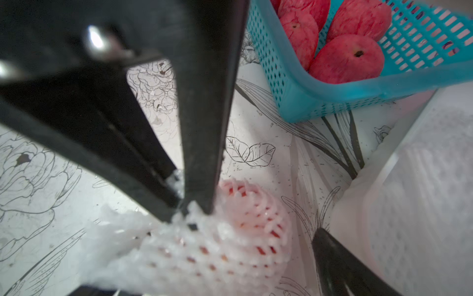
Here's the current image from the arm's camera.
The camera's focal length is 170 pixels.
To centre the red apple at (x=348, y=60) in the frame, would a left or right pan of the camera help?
Right.

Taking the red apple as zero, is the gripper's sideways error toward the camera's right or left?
Left.

